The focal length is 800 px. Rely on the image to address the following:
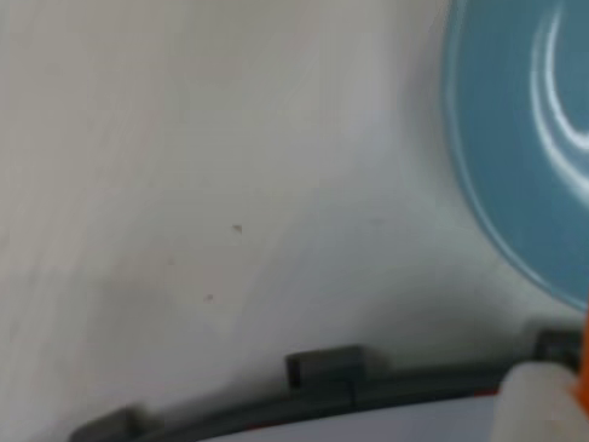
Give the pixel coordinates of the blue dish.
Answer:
[573,101]

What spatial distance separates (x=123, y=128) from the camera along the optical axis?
0.190 m

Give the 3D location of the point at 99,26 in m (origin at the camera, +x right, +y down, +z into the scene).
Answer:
(-0.044, -0.044, 0.178)

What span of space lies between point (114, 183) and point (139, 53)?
0.109 feet

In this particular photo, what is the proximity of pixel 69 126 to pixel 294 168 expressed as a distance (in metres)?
0.056

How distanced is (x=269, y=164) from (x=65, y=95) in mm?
52

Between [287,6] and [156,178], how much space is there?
53 millimetres

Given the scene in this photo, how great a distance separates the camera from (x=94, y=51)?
0.592 feet

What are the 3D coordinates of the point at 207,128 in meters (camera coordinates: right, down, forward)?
(-0.021, -0.022, 0.195)

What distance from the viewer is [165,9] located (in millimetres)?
179

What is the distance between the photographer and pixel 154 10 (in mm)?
179

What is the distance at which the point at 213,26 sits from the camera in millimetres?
183

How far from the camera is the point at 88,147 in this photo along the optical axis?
0.625 feet

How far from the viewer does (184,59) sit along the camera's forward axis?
185 millimetres

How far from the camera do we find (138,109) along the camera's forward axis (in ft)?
0.619
